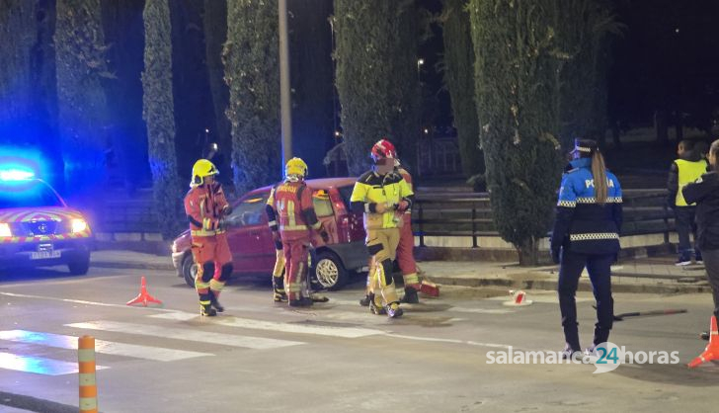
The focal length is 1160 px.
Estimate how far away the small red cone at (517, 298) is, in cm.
1459.0
